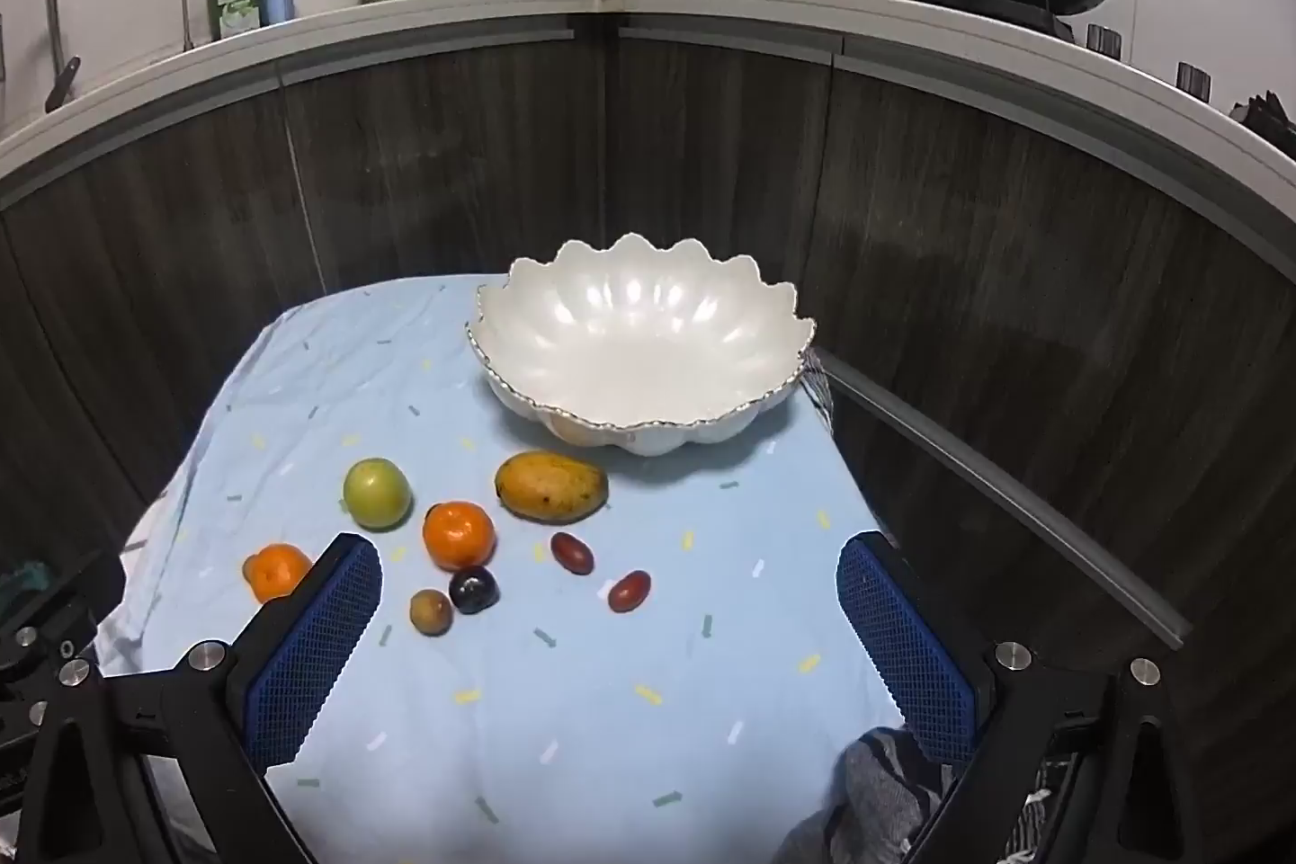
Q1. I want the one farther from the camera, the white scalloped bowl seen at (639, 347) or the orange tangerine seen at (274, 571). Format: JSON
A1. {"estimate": "white scalloped bowl"}

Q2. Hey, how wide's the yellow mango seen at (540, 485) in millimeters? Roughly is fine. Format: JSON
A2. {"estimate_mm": 47}

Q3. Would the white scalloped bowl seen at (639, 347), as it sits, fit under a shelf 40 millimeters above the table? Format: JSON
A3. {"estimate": false}

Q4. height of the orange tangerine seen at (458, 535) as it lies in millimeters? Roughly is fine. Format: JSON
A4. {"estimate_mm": 30}

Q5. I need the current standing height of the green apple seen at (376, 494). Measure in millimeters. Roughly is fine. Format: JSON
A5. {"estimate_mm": 36}

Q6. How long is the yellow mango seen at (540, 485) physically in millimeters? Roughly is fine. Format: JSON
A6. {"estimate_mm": 75}

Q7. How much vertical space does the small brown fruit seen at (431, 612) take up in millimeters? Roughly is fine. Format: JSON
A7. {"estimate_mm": 19}

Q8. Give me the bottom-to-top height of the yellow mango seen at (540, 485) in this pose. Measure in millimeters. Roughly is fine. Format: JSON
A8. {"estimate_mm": 29}

